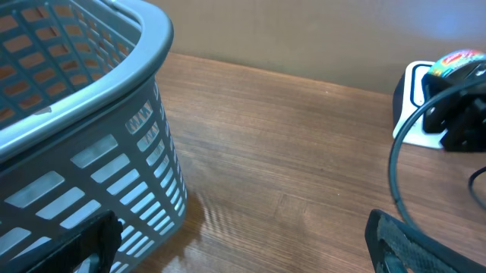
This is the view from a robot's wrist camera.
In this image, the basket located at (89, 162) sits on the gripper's left.
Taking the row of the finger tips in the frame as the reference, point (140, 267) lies below it.
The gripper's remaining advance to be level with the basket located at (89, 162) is 6.3 cm.
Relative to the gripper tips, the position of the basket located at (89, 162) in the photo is higher.
